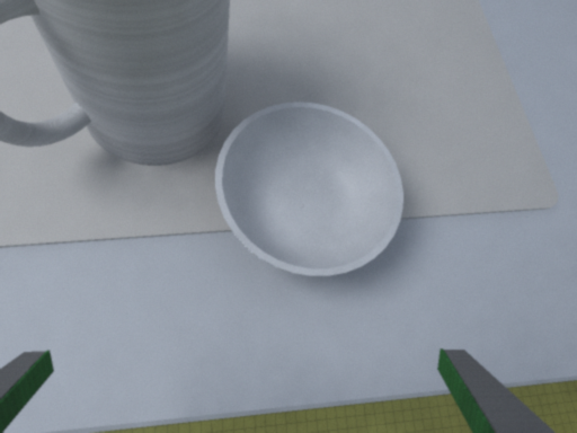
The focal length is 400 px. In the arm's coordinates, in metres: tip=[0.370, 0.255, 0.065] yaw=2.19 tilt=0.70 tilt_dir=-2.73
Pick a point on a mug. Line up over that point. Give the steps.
Mug: pixel (132, 74)
Spot straight below the gripper: (231, 367)
Gap right in the picture ≈ -0.042 m
Gap up in the picture ≈ 0.096 m
Picture right, in the arm's axes = (cos(yaw), sin(yaw)) = (cos(2.19), sin(2.19)) = (-0.580, 0.814)
Picture up, in the arm's axes = (-sin(yaw), cos(yaw)) = (-0.814, -0.580)
Move = gap right · picture right + gap up · picture up = -0.042 · (-0.580, 0.814) + 0.096 · (-0.814, -0.580) = (-0.054, -0.090) m
Goal = tip + move = (0.370, 0.255) + (-0.054, -0.090) = (0.316, 0.165) m
Length of the move = √((-0.054)² + (-0.090)²) = 0.105 m
Lined up already (within 0.02 m)? 0.105 ≥ 0.02, so no
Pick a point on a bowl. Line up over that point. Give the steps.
Bowl: pixel (309, 188)
Spot straight below the gripper: (231, 367)
Gap right in the picture ≈ 0.036 m
Gap up in the picture ≈ 0.087 m
Picture right, in the arm's axes = (cos(yaw), sin(yaw)) = (cos(2.19), sin(2.19)) = (-0.580, 0.814)
Picture up, in the arm's axes = (-sin(yaw), cos(yaw)) = (-0.814, -0.580)
Move = gap right · picture right + gap up · picture up = 0.036 · (-0.580, 0.814) + 0.087 · (-0.814, -0.580) = (-0.092, -0.021) m
Goal = tip + move = (0.370, 0.255) + (-0.092, -0.021) = (0.278, 0.234) m
Length of the move = √((-0.092)² + (-0.021)²) = 0.094 m
Lined up already (within 0.02 m)? 0.094 ≥ 0.02, so no
